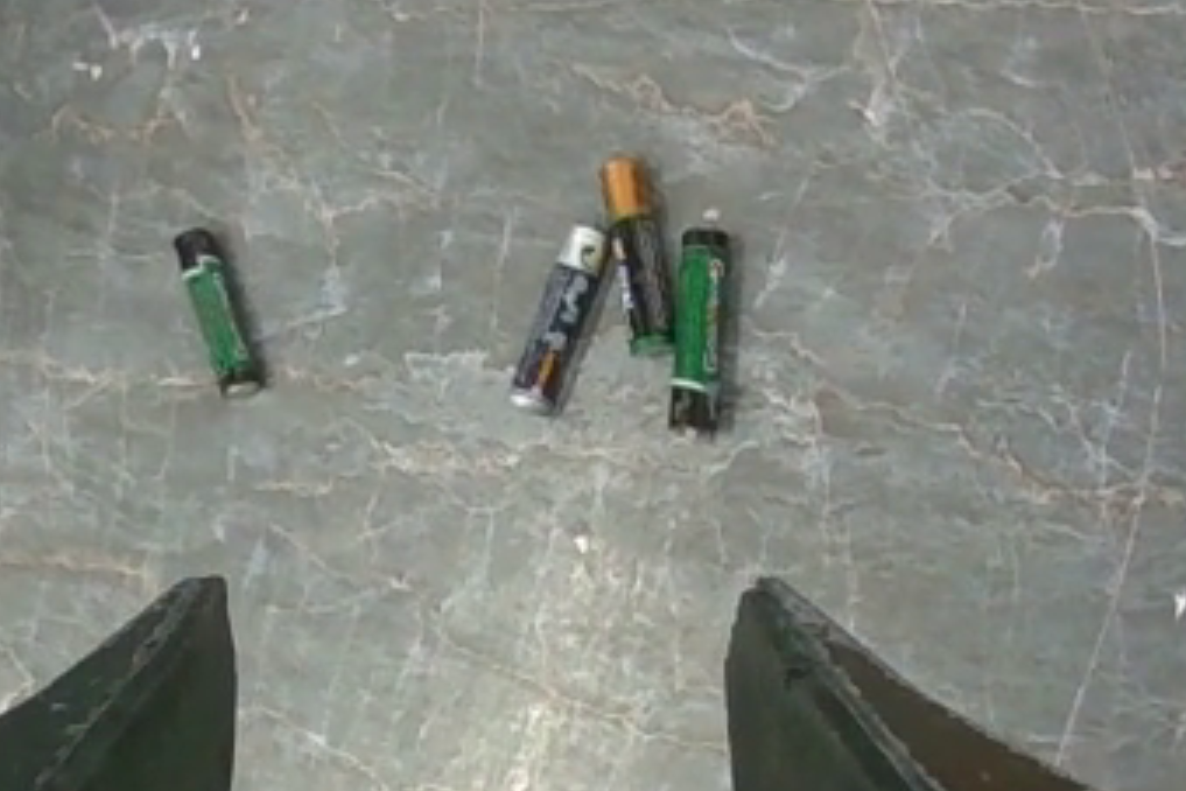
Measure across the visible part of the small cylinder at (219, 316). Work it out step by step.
Actual size ≈ 4.2 cm
Edge pixels: (193, 233), (244, 393)
Size in the image = √((244 − 193)² + (393 − 233)²) = 168 px
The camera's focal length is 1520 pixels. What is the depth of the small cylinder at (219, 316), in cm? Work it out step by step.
Distance = focal length × actual size / size in the image = 1520 × 4.2 / 168 = 38.0 cm
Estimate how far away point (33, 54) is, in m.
0.409
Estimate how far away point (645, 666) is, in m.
0.315
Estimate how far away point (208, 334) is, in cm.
36.2
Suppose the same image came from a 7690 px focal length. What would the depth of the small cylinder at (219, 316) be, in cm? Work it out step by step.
Distance = focal length × actual size / size in the image = 7690 × 4.2 / 168 = 192.2 cm
